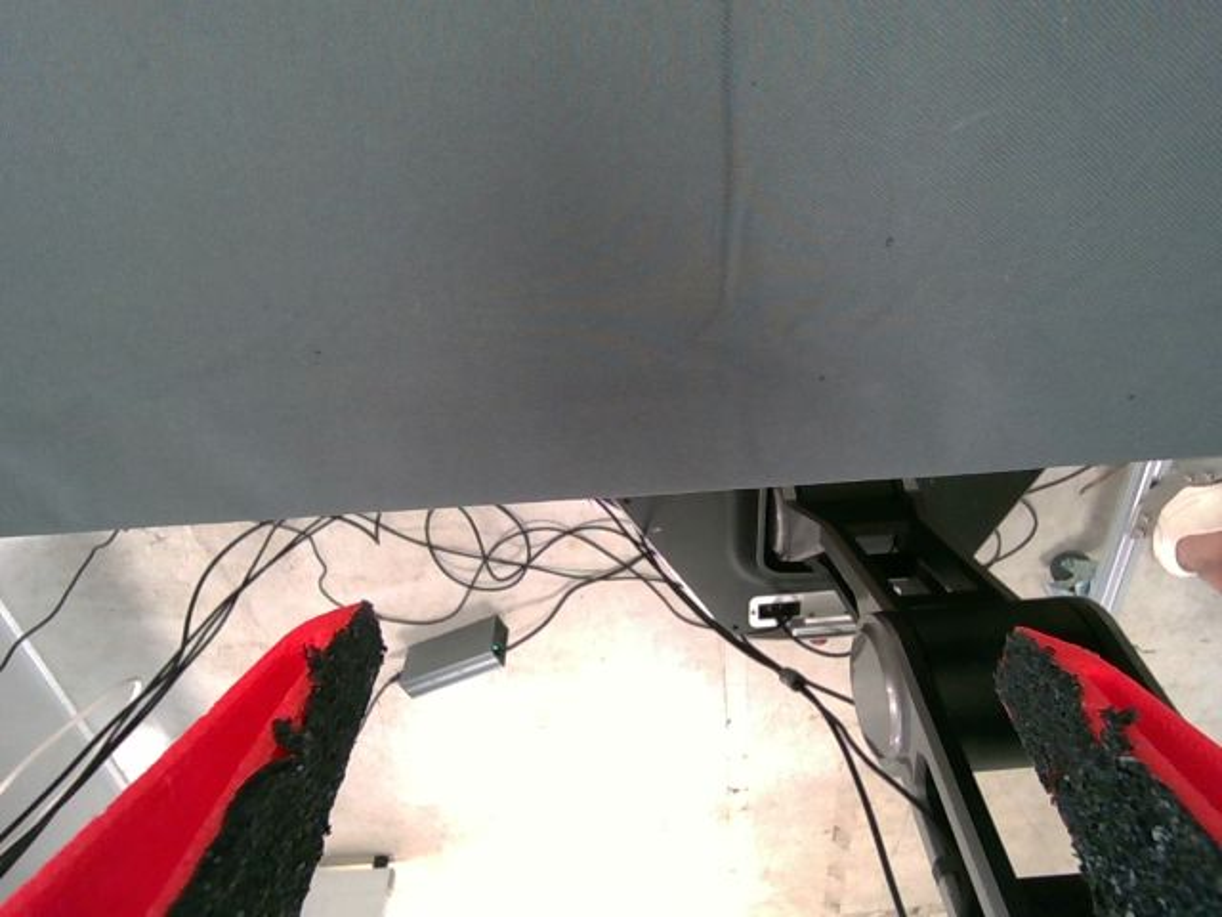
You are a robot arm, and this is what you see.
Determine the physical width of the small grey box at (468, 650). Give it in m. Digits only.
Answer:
0.097
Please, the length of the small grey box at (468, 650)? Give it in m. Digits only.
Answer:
0.224
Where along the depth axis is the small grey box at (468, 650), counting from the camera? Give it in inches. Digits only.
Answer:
55.4
